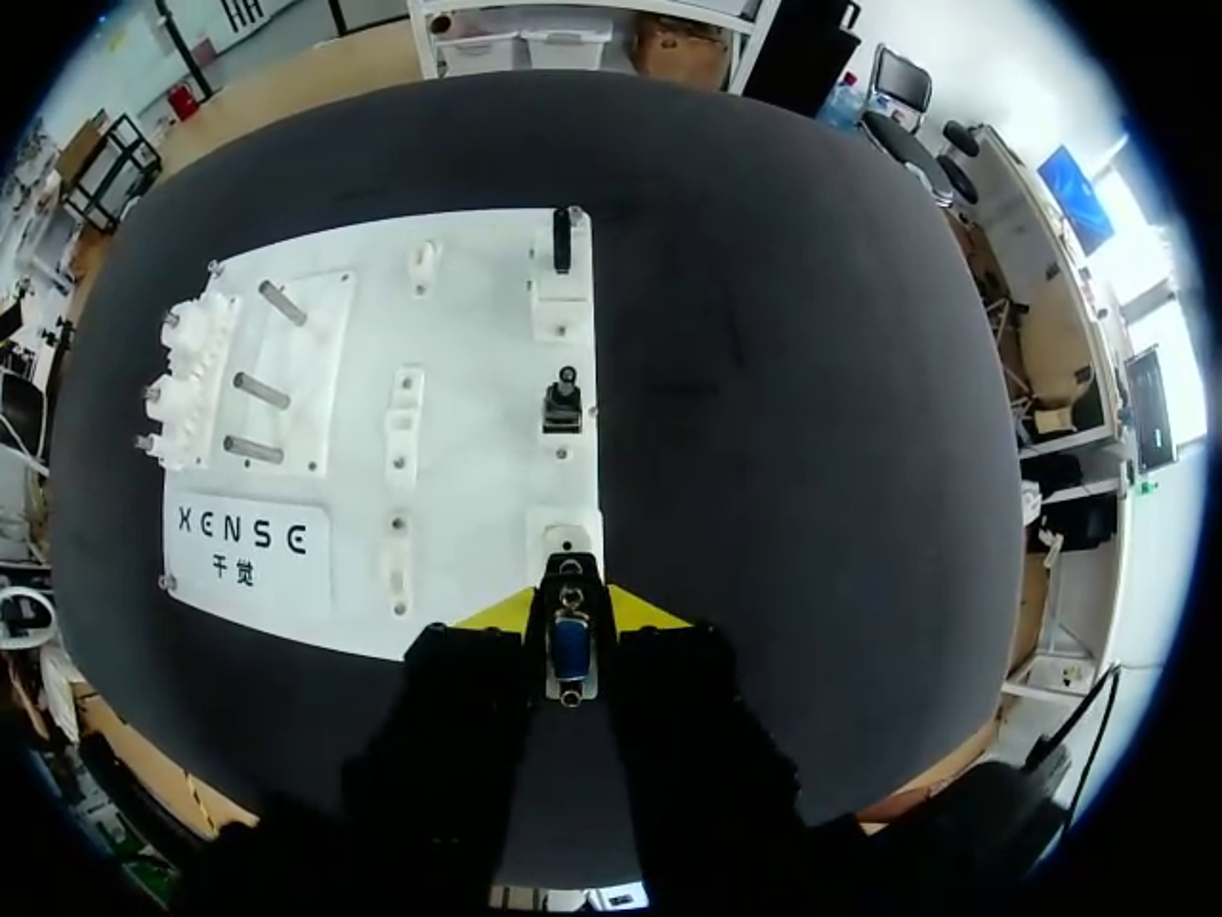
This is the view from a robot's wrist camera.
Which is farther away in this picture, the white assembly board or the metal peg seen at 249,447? That's the white assembly board.
